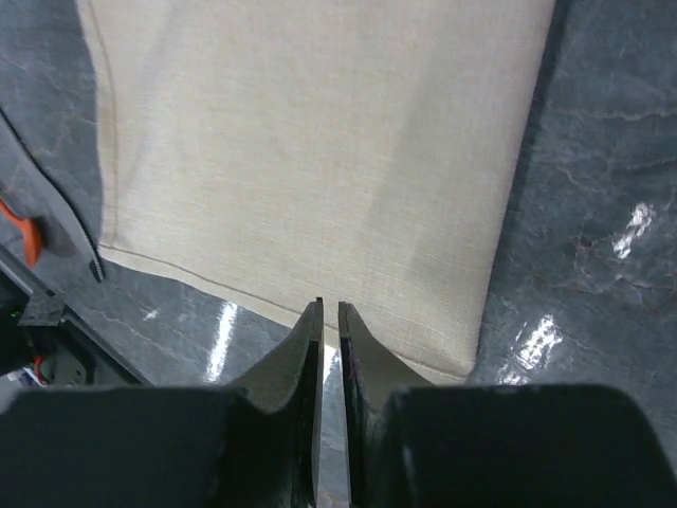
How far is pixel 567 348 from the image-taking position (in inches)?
6.53

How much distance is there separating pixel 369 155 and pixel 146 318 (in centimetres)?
22.3

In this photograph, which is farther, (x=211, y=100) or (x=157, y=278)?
(x=157, y=278)

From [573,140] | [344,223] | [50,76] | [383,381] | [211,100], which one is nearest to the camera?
[383,381]

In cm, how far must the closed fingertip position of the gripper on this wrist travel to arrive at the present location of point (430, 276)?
5.9

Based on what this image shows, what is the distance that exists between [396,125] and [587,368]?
0.414ft

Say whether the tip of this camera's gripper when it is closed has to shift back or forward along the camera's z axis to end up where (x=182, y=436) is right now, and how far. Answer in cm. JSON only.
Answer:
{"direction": "back", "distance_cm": 11.1}

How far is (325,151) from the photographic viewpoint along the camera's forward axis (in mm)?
196

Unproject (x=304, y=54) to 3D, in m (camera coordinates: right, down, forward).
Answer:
(-0.015, -0.091, 0.188)

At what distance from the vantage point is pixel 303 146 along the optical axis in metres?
0.201

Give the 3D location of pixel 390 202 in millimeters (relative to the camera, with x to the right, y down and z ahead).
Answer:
(24, -23, 187)

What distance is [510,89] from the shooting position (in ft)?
0.495

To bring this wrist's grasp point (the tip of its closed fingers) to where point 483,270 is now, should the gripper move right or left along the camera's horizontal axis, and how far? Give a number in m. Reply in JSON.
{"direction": "right", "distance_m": 0.064}

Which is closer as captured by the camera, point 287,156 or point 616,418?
point 616,418

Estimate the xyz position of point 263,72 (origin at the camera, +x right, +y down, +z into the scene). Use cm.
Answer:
(-3.5, -8.9, 20.1)

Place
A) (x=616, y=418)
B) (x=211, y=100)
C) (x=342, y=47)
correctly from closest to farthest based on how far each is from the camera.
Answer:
(x=616, y=418), (x=342, y=47), (x=211, y=100)

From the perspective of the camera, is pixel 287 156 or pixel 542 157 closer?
pixel 542 157

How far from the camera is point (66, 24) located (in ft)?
0.869

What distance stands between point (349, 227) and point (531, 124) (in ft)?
0.292

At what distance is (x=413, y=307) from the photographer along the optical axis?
0.195m

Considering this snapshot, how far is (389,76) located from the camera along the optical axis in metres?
0.171

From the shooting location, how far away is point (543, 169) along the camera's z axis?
15.3 cm

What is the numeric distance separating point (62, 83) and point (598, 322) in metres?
0.348

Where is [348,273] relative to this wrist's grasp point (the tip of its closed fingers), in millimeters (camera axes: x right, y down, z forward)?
(8, -11, 59)

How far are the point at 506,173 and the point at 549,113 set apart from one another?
25 millimetres

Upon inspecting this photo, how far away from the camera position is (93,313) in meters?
0.351

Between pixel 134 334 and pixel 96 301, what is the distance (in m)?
0.049
